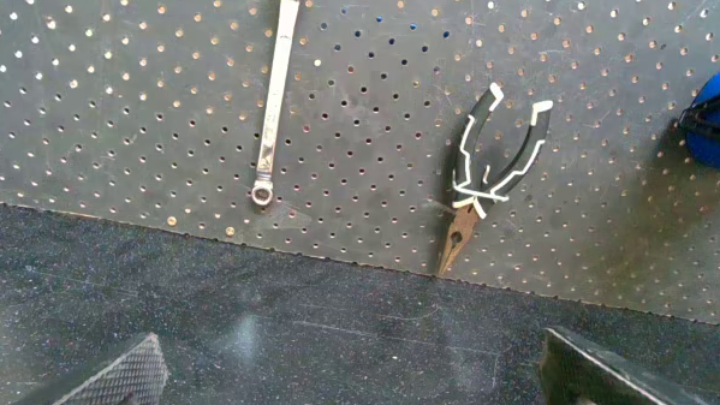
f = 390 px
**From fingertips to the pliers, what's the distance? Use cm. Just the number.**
27.4

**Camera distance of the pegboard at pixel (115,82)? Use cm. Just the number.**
29.7

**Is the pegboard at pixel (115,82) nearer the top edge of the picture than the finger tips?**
yes

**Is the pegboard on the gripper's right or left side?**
left

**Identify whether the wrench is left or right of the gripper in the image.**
left

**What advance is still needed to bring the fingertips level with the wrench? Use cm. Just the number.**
23.1

